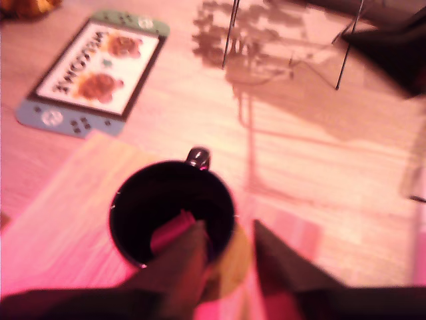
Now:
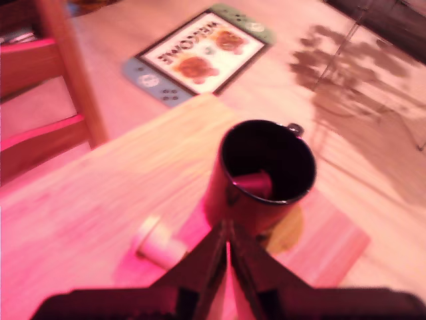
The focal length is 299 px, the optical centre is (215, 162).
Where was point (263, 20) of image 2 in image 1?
[149, 13]
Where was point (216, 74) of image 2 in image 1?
[122, 86]
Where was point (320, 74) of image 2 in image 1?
[223, 50]
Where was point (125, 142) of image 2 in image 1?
[10, 239]
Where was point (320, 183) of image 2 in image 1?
[261, 156]
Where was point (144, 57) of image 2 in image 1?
[37, 94]
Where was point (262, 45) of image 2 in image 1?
[157, 40]
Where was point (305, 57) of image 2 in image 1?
[203, 38]
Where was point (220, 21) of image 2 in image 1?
[105, 29]
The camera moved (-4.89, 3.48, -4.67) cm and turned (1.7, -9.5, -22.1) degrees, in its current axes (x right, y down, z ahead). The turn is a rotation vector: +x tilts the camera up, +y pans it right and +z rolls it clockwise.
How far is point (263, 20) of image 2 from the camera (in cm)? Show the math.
Same point in image 1: (149, 13)
Lens distortion: small
Without the rotation = (149, 13) rotated by (-1.7, 9.5, 22.1) degrees = (256, 21)
Parallax in x = 256 - 263 = -7 px, too small to triangulate
Depth ~ 188.0 cm
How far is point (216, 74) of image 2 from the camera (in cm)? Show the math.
Same point in image 1: (122, 86)
Lens distortion: small
Without the rotation = (122, 86) rotated by (-1.7, 9.5, 22.1) degrees = (206, 78)
Parallax in x = 206 - 216 = -10 px
Pixels from centre = 206 - 215 = -9 px
Depth = (focal length * move right - pixels from centre * move ahead) / parallax = (299 * (-4.89) - (-9) * (-4.67)) / (-10) = (-1462.11 - 42.03) / (-10) = -1504.14 / (-10) = 150.4 cm
